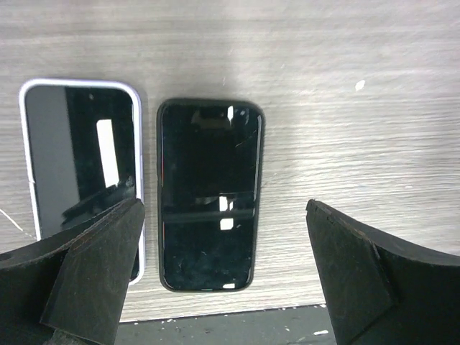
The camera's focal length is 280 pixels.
Find the true width of the black phone at (x=210, y=145). Round it. Answer: 7 cm
Guess the length of the black phone at (x=210, y=145). Round it. Answer: 15 cm
Report the depth value at the black phone at (x=210, y=145). Round it. Answer: 20 cm
